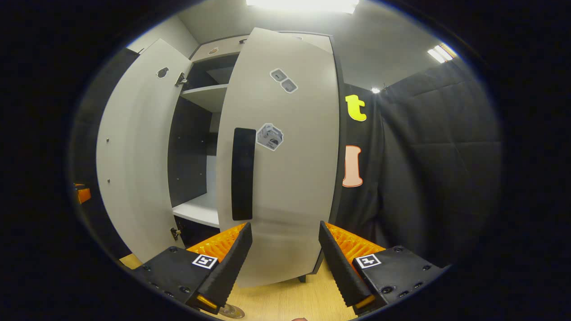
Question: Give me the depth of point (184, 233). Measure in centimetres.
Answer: 37.5 centimetres

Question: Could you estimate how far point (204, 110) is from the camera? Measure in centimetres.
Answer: 48.5 centimetres

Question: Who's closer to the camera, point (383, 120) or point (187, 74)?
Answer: point (187, 74)

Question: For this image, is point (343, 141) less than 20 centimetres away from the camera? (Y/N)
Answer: N

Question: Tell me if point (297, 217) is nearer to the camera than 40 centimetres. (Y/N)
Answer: Y

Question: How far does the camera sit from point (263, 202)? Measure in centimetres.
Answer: 25.8 centimetres

